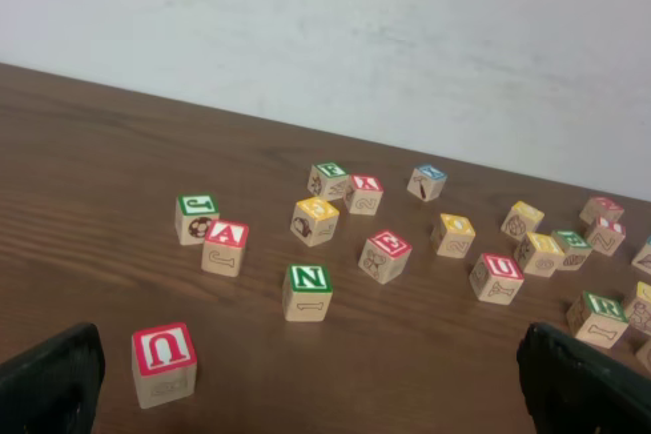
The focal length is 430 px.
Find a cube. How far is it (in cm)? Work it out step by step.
Position in the image: (163, 349)
Endpoints: (155, 327), (172, 400)
Size in the image = √((172 − 155)² + (400 − 327)²) = 75 px
Real size ≈ 4.2 cm
Distance from the camera = focal length × real size / size in the image = 430 × 4.2 / 75 = 24.1 cm
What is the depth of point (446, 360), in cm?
31.4
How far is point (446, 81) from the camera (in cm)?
57.6
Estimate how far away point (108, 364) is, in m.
0.257
